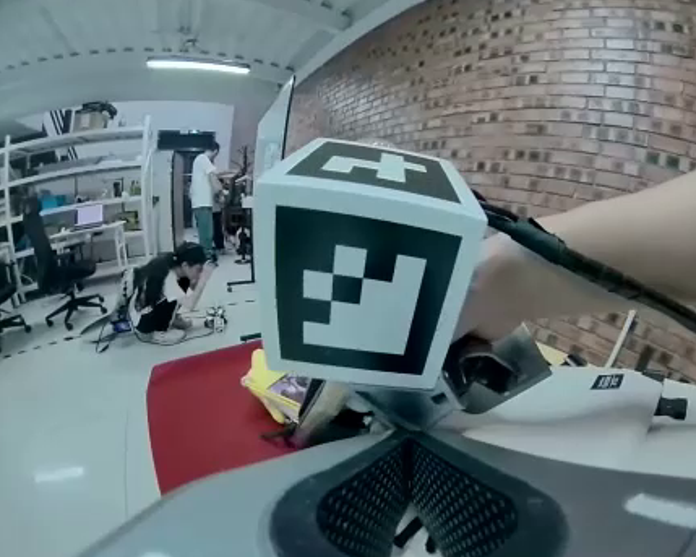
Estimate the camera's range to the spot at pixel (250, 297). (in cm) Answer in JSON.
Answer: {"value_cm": 243.8}
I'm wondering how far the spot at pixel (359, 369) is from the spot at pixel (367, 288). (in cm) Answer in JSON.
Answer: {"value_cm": 2.8}
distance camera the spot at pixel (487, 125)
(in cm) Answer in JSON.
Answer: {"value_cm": 93.6}
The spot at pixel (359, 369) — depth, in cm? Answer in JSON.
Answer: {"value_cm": 7.5}
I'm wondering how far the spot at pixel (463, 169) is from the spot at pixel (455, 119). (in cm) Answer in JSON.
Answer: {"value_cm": 28.6}
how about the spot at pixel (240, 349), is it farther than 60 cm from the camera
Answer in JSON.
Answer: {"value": false}
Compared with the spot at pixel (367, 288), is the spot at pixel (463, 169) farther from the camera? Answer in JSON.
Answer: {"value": true}
